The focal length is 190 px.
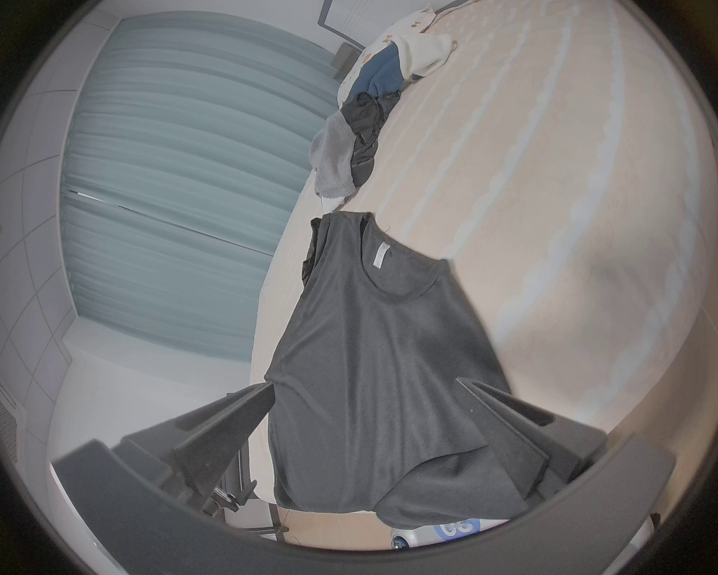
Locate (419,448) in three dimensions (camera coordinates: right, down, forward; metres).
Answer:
(0.051, 0.132, 0.127)

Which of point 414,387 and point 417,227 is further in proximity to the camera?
point 417,227

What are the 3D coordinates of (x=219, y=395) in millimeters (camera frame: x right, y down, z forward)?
(-1627, 1253, 1785)

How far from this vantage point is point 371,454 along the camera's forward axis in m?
0.166

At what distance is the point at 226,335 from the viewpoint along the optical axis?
202.2 cm

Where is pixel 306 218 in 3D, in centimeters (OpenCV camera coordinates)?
(-20.8, -27.8, 74.1)

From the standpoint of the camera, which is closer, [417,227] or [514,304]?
[514,304]

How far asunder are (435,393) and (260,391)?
12.8 centimetres

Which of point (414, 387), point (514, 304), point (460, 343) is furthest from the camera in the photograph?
point (414, 387)

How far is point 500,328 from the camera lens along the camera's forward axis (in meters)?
0.114

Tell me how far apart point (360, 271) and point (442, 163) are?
0.588 ft

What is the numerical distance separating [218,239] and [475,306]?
6.088 feet

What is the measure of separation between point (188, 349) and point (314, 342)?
8.704 feet

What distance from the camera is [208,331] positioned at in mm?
1891

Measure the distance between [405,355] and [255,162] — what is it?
64.30 inches

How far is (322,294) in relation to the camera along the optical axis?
37.1 cm

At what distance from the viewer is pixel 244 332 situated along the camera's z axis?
2.096m

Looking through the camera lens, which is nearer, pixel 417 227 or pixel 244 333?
pixel 417 227

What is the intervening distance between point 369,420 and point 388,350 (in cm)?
8.1

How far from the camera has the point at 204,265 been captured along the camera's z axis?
148.5 cm

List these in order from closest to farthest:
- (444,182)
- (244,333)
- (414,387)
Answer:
1. (414,387)
2. (444,182)
3. (244,333)

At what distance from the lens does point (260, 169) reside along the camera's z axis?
122.5 centimetres

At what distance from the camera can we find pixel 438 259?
0.573ft
